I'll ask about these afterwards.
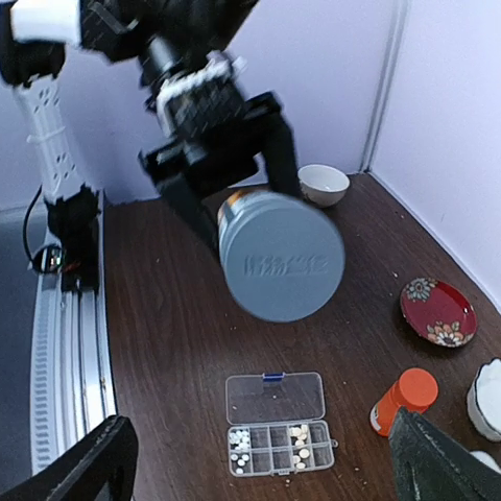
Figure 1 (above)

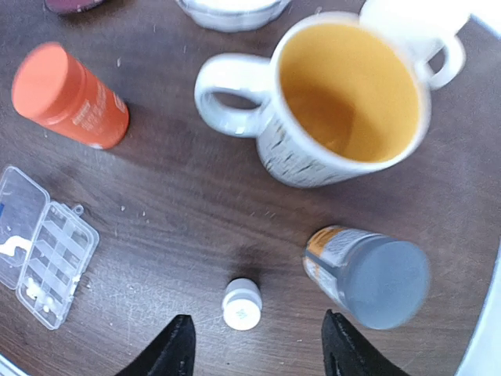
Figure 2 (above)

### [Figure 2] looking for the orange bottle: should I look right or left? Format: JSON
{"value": "left"}

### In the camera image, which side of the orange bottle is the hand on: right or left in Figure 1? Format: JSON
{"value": "left"}

